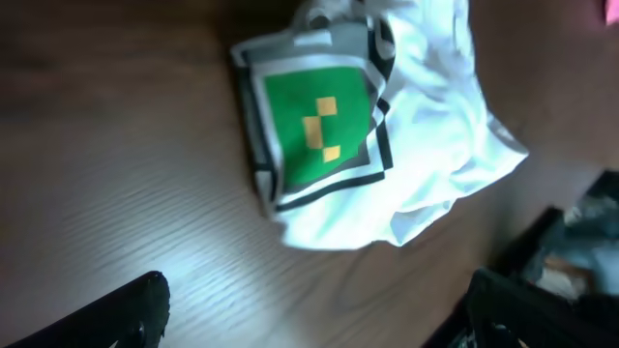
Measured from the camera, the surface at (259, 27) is 19.0 cm away.
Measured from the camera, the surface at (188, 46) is 17.0 cm away.
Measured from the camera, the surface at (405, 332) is 35.8 cm away.
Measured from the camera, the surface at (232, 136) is 19.5 cm away.
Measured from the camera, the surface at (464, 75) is 21.7 cm away.
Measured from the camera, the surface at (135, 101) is 16.1 cm away.
